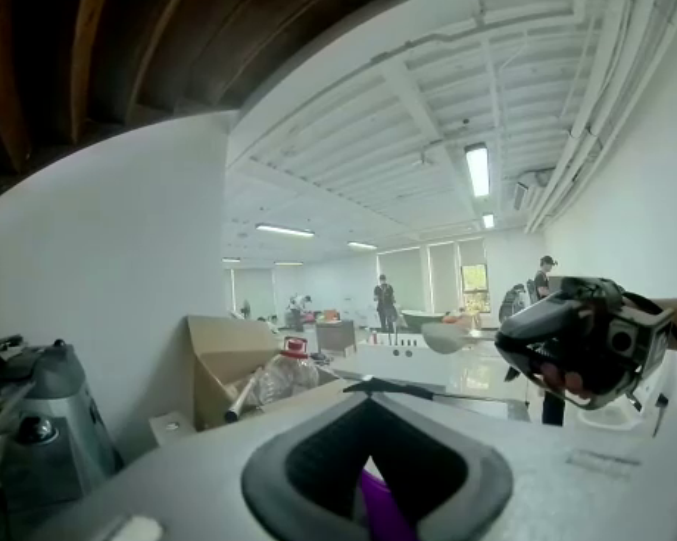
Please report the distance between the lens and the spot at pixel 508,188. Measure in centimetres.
I'd say 270.8 cm.

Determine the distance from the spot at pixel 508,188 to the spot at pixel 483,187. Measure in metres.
I get 1.161 m.

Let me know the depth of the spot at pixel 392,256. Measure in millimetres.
Roughly 4491 mm from the viewpoint.

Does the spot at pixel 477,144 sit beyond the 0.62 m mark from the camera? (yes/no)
Yes.

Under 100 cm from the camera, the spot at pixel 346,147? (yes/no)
No.

